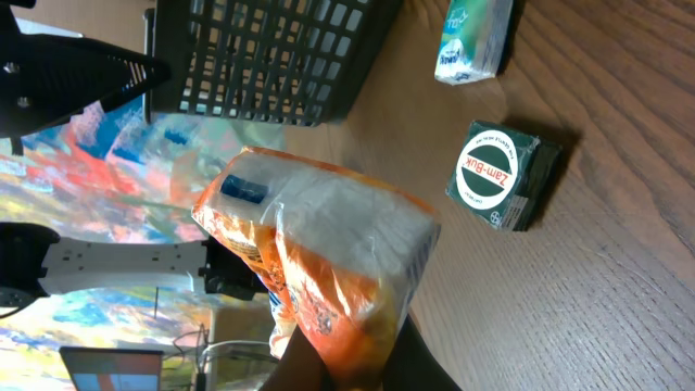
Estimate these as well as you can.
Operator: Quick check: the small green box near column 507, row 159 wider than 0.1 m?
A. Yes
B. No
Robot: B
